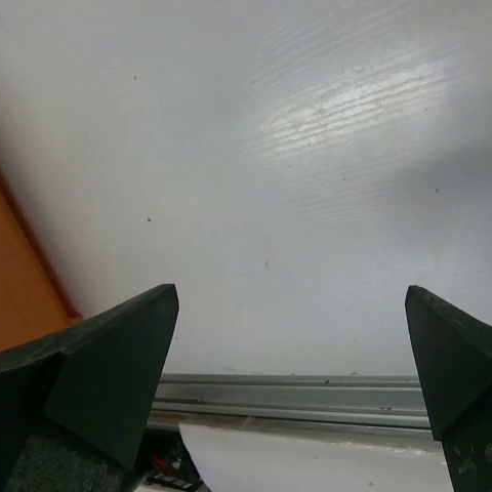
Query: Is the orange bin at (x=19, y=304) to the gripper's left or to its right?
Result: left
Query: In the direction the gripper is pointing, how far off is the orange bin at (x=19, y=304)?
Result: 13.8 centimeters
